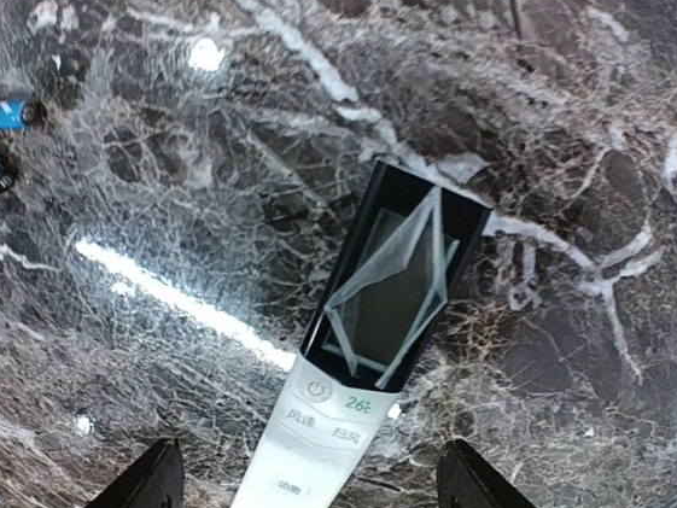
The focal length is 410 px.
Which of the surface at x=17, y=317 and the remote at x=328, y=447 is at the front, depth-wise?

the remote at x=328, y=447

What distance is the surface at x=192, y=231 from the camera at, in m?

0.122m

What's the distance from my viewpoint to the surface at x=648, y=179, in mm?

104mm

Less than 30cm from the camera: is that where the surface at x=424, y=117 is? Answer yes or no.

yes

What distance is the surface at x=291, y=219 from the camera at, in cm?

11.8cm

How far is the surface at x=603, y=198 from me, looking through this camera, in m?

0.107m

